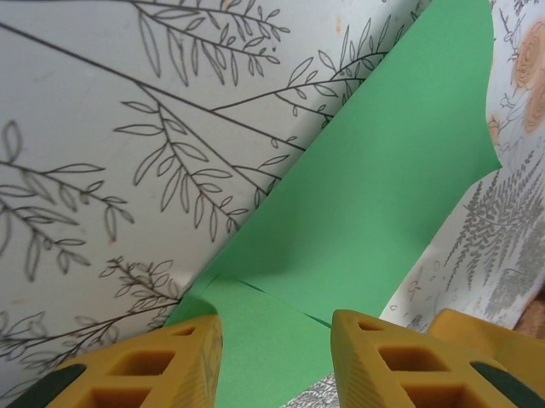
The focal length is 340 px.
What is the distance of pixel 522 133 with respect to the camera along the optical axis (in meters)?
0.18

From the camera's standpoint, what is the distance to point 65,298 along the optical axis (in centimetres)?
6.6

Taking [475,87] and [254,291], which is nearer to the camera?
[254,291]

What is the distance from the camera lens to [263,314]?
0.328 ft

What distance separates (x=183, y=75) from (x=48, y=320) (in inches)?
2.17

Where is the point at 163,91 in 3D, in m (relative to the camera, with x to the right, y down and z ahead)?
(-0.020, -0.021, 0.063)

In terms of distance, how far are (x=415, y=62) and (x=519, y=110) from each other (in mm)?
105

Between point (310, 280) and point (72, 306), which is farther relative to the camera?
point (310, 280)

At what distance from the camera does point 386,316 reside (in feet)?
0.53

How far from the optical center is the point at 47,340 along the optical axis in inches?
2.64

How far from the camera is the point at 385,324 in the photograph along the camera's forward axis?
80 millimetres

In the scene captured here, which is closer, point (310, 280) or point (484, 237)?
point (310, 280)

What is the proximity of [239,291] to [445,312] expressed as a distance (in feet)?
0.34

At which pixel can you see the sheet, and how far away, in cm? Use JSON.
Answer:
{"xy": [375, 188], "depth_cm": 11.0}

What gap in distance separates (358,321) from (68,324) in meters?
0.07

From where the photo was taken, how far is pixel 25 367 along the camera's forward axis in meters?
0.07

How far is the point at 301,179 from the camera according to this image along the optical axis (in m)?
0.09

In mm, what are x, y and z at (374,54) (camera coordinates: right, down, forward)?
(29, -41, 92)
